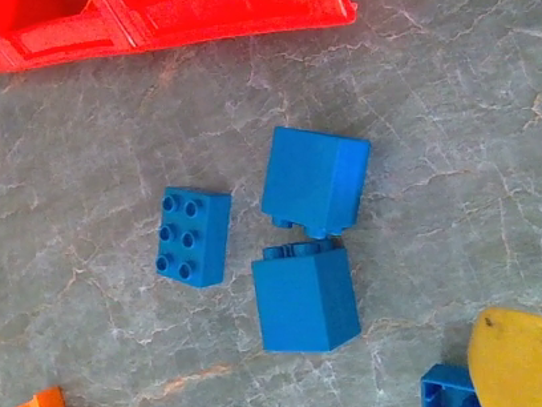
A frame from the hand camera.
- A scanner reads this picture one horizontal line at a time, beginning with the top line. Which of the blue brick at pixel (302, 278) or the blue lego at pixel (316, 169) does it reach first? Answer in JSON.
- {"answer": "the blue lego"}
- Zoomed in at the top of this image and scrolling down, which of the blue brick at pixel (302, 278) or the blue lego at pixel (316, 169) comes into view first? Answer in JSON.
- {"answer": "the blue lego"}
